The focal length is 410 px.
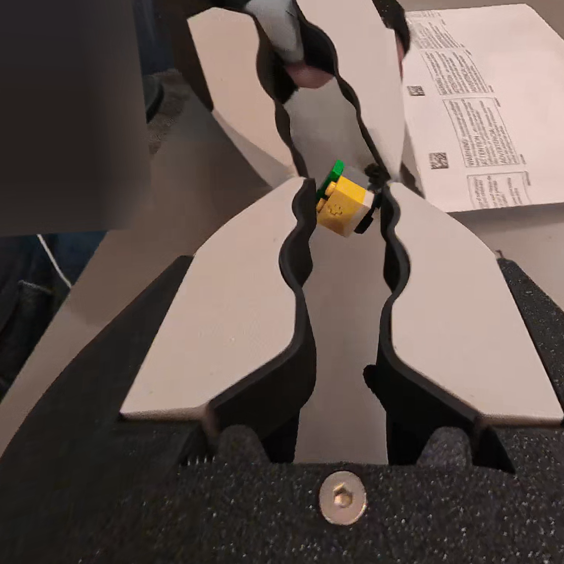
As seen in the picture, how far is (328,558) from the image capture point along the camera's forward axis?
50 mm

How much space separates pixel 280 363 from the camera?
73 mm

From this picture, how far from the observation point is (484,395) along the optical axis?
64 mm

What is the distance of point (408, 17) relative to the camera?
28.8cm

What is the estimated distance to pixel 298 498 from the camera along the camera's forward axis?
5.4cm

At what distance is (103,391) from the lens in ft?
0.245

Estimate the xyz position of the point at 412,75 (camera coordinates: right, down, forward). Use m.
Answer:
(0.087, -0.136, 0.237)

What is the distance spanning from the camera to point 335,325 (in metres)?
0.204

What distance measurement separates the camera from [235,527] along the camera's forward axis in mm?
53

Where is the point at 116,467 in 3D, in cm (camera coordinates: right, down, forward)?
(-2.1, 2.4, 6.5)

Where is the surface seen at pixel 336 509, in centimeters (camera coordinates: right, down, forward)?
(0.8, 2.8, 5.7)

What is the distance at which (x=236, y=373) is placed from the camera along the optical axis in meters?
0.074
